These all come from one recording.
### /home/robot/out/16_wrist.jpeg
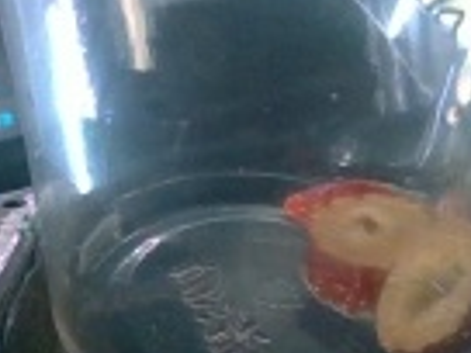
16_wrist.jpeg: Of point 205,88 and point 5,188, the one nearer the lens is point 205,88.
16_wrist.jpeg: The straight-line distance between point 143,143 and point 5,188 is 1873 mm.
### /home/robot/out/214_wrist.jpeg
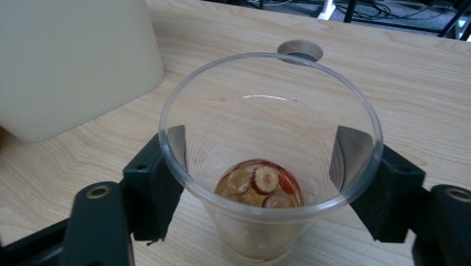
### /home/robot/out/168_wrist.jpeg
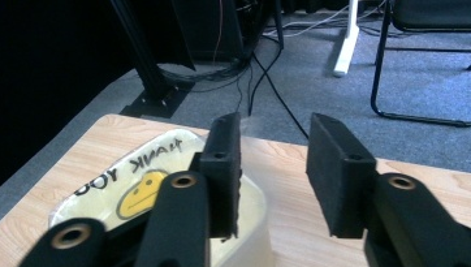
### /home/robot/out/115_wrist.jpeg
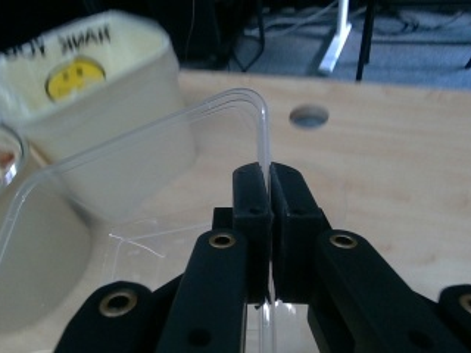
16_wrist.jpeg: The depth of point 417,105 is 70 mm.
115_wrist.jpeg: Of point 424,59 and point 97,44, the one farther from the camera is point 424,59.
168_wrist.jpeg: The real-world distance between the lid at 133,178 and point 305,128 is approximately 1070 mm.
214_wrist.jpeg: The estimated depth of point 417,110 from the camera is 201 mm.
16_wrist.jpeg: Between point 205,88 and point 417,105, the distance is 19 mm.
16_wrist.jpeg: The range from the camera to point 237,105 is 69 mm.
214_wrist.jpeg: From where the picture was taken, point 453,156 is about 171 mm away.
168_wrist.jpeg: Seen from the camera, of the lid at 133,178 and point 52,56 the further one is point 52,56.
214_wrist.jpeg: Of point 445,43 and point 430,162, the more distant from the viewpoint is point 445,43.
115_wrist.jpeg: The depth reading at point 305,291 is 83 mm.
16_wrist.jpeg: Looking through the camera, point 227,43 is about 67 mm away.
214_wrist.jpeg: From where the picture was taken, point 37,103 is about 184 mm away.
